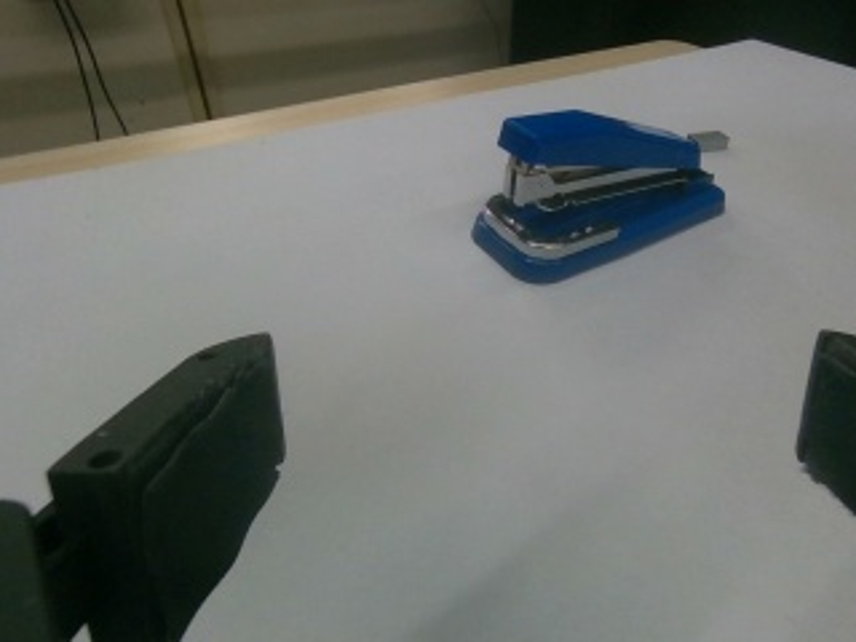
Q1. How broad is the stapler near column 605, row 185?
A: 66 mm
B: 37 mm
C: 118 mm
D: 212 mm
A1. A

